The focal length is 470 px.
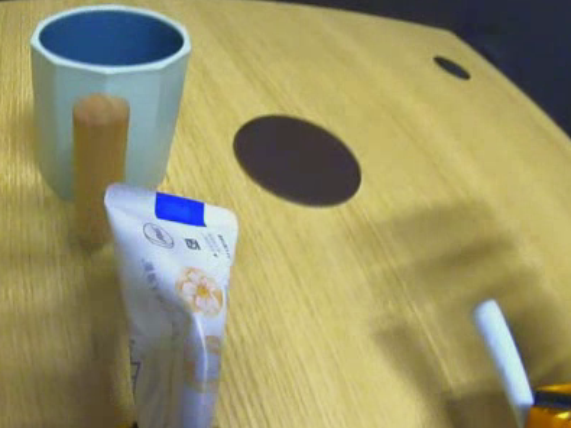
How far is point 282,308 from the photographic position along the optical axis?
26.4 centimetres

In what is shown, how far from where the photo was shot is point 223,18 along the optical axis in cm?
47.2

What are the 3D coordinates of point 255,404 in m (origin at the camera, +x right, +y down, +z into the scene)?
(-0.011, 0.111, 0.221)

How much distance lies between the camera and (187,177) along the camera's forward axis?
0.304m

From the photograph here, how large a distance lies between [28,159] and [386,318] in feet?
0.862

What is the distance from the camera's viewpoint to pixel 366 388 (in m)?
0.247

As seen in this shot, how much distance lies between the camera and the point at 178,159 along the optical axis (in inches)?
12.26

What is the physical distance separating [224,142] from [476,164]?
0.267 metres

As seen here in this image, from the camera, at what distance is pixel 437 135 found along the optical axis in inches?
17.95

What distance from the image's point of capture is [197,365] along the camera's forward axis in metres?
0.104

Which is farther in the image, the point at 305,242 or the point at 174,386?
the point at 305,242

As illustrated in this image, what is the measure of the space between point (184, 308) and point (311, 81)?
0.380 meters

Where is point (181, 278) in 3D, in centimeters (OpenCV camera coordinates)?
(-2.5, 1.8, 11.0)

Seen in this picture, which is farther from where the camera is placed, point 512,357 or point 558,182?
point 558,182

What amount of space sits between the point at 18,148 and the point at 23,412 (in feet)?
0.657

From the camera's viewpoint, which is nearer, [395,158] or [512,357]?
[512,357]

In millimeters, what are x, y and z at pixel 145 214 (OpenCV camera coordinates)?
(-37, 0, 118)

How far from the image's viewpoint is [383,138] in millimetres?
416

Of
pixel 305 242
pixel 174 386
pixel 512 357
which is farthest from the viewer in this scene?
pixel 305 242

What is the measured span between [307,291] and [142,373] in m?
0.177

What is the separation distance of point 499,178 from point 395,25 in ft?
1.080

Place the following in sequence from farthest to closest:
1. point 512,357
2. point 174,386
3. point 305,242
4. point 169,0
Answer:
point 169,0 > point 305,242 > point 512,357 > point 174,386

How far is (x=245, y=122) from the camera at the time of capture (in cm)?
36.4
